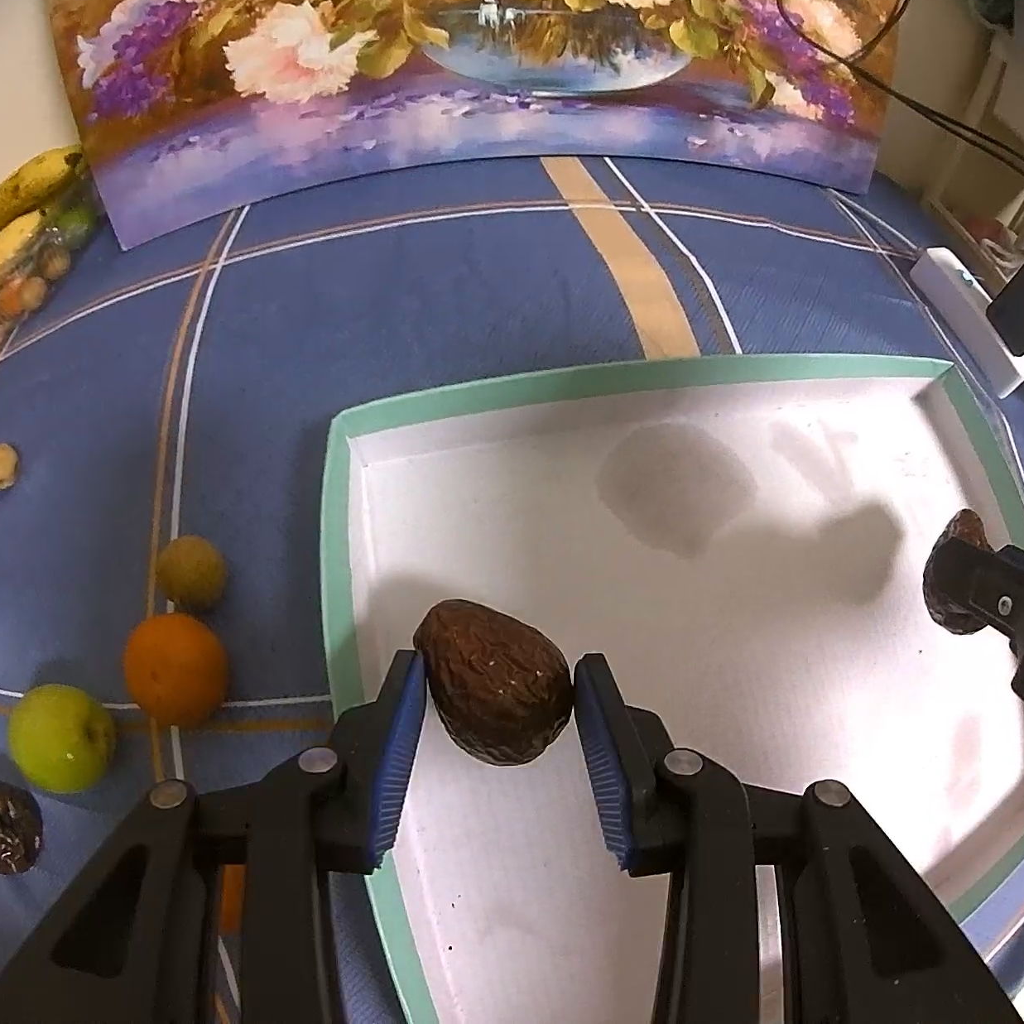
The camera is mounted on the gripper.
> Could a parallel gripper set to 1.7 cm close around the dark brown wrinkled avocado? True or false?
False.
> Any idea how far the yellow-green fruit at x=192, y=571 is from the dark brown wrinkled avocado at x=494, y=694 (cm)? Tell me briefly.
I get 10.6 cm.
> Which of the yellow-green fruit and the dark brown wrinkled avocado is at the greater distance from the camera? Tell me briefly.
It's the yellow-green fruit.
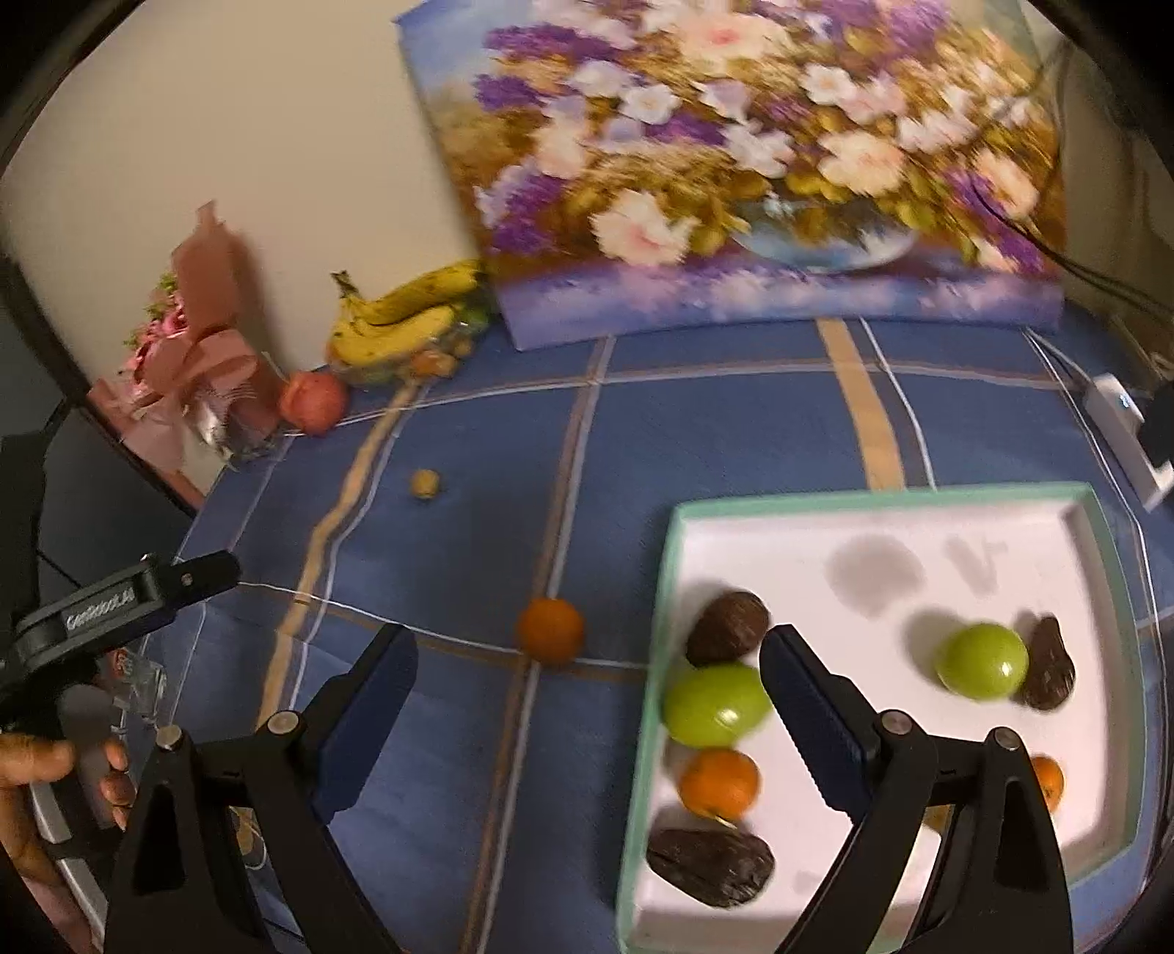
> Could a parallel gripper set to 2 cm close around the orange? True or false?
False.
